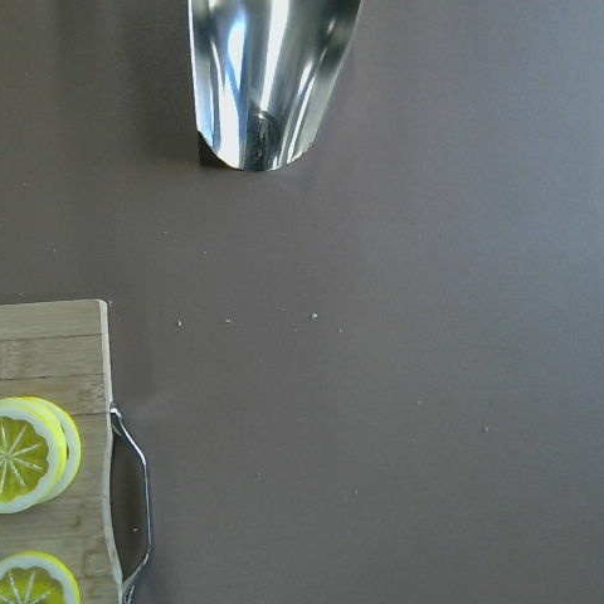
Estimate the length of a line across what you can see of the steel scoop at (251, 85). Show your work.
Real span ~ 8.3 cm
Edges: (193, 85), (335, 85)
Apparent span = 335 - 193 = 142 px
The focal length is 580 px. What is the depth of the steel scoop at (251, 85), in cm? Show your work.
Distance from the camera = focal length * real span / apparent span = 580 * 8.3 / 142 = 33.9 cm
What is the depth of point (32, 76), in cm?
35.9
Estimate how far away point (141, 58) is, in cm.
36.1
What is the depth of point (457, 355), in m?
0.351
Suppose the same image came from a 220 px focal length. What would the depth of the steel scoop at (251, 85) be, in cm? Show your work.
Distance from the camera = focal length * real span / apparent span = 220 * 8.3 / 142 = 12.9 cm
